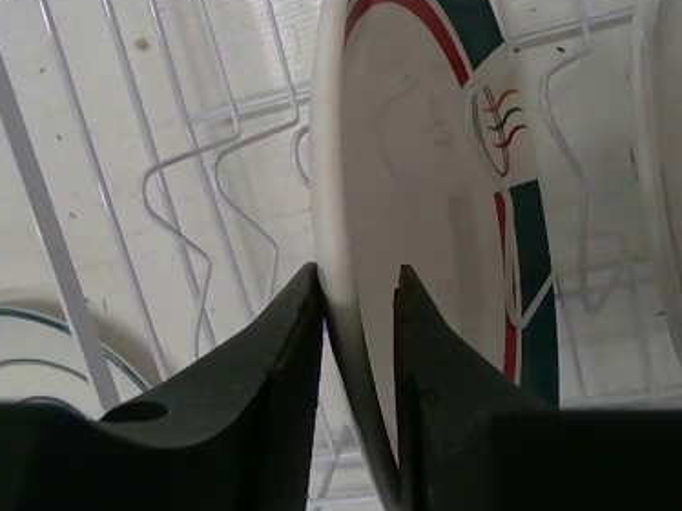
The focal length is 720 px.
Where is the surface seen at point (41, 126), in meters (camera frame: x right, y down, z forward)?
(-0.149, -0.065, 0.362)

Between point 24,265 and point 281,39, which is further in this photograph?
point 24,265

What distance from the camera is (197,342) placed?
37.6cm

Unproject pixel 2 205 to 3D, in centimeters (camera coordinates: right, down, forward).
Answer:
(-17.5, -2.7, 38.2)

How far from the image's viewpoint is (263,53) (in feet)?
1.06

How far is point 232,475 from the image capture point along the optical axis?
0.07m

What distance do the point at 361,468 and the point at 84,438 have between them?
1.146ft

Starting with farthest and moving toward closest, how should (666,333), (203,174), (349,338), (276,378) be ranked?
(203,174) → (666,333) → (349,338) → (276,378)

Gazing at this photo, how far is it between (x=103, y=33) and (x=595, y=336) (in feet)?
0.89

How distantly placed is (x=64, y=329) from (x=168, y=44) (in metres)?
0.16

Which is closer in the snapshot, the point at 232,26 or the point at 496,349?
the point at 496,349

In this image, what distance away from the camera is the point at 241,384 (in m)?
0.09

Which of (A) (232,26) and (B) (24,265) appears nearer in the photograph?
(A) (232,26)

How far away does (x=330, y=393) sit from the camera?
1.215ft

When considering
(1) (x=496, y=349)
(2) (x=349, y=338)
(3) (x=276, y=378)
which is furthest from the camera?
(1) (x=496, y=349)

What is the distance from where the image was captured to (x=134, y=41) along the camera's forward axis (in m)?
0.34

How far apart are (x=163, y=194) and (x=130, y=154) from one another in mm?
25

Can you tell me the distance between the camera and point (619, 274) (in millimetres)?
312

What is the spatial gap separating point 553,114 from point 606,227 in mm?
55

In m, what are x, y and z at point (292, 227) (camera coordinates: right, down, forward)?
(-0.023, -0.014, 0.344)

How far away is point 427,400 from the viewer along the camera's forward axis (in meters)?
0.08

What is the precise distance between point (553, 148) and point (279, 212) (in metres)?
0.13

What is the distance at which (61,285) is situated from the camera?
0.39m
